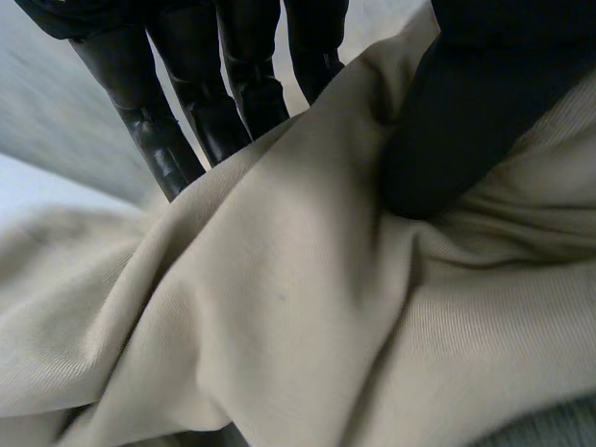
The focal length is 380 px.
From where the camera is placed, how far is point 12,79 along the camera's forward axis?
1.531 feet

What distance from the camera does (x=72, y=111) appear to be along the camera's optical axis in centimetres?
48.5

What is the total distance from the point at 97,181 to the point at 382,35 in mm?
429

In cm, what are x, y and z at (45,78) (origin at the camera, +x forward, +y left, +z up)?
(47.0, 31.3, 18.1)

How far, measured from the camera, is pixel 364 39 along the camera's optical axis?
494 mm

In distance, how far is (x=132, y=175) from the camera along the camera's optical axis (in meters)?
0.517

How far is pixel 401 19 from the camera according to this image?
491 mm

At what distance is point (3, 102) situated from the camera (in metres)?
0.473

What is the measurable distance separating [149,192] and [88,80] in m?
0.157

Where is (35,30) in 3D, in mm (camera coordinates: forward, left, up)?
(453, 314, 231)

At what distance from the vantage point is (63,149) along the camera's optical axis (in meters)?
0.498

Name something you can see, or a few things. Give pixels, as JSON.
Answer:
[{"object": "beige cloth", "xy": [303, 320]}]

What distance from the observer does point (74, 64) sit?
469 mm
